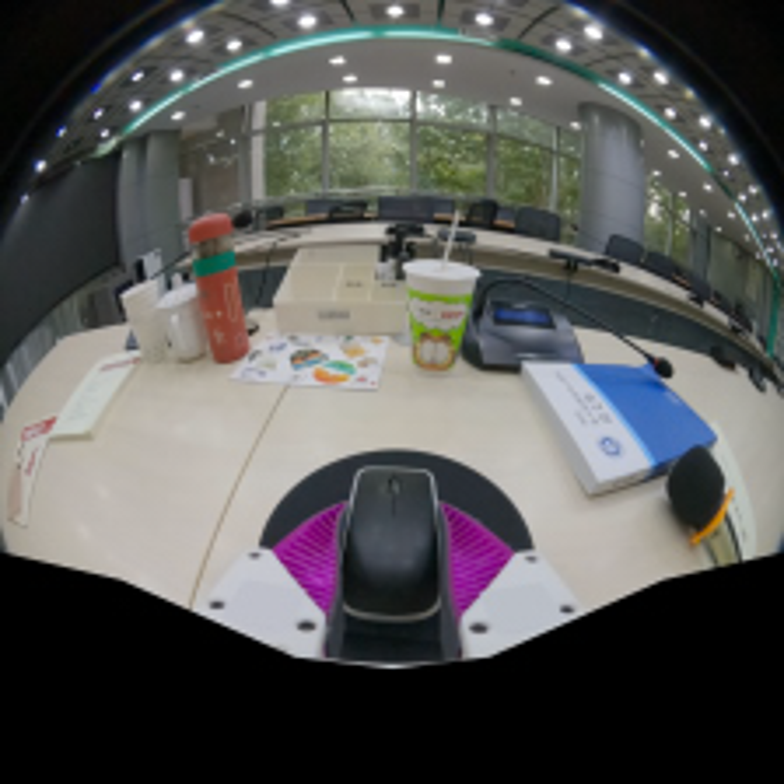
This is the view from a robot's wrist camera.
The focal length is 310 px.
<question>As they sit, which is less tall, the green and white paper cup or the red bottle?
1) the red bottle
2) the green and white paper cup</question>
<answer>2) the green and white paper cup</answer>
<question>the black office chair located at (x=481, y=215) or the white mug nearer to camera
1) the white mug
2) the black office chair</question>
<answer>1) the white mug</answer>
